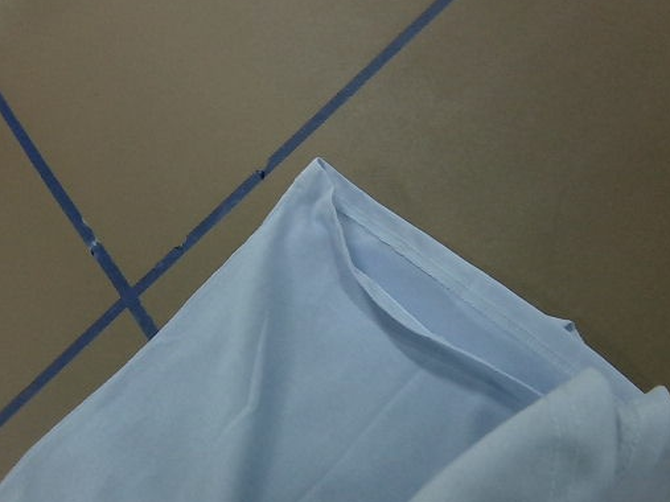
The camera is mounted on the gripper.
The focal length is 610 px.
(1) So how far away from us is the surface at [517, 155] in this picture, in inches?
Solution: 14.5
(2) The surface at [234, 400] is how far from the camera, in inches?
Solution: 14.5
(3) Between the surface at [510, 361] and the surface at [335, 136], which is nearer the lens?
Solution: surface at [510, 361]
(4) What's the distance from my viewpoint to the surface at [558, 263], in inches?
Solution: 13.2
